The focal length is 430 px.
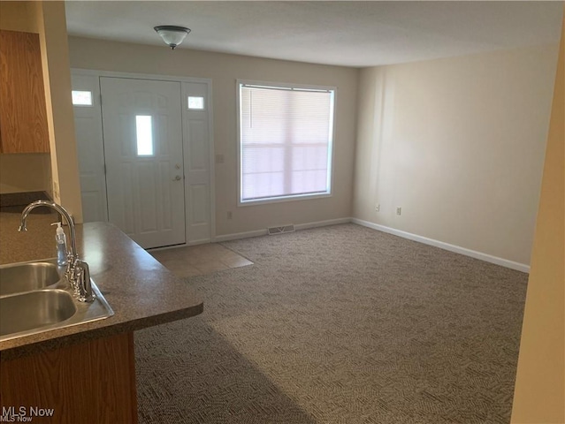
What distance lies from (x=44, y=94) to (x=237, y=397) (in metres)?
2.35

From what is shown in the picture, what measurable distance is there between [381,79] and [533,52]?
2.15 metres

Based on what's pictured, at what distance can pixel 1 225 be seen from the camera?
2.77 m

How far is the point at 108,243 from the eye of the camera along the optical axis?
241cm

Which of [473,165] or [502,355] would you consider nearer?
[502,355]

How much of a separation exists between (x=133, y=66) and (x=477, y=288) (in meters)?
4.39

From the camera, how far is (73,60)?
4.49 meters

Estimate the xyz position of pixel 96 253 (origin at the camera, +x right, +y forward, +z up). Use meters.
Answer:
(-0.97, 2.23, -0.21)

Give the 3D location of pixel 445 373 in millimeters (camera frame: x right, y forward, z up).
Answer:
(1050, 2761, -1042)

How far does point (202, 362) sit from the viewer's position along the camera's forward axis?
282cm

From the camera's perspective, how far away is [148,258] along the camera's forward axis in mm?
2154

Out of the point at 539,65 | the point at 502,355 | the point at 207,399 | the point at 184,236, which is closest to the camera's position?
the point at 207,399

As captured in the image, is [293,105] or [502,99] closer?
[502,99]

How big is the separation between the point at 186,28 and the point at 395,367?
332cm

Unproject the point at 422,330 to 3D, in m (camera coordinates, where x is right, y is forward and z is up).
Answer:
(1.09, 3.33, -0.93)

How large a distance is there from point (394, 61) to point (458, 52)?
3.14 ft

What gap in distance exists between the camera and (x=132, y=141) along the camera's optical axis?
16.3 ft

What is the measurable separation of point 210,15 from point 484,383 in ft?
10.9

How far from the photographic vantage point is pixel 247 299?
12.8 feet

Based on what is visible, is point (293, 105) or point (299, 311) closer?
point (299, 311)

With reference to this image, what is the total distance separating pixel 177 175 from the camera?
535 cm

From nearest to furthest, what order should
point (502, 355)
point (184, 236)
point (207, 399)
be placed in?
point (207, 399) → point (502, 355) → point (184, 236)

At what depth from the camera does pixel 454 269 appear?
189 inches
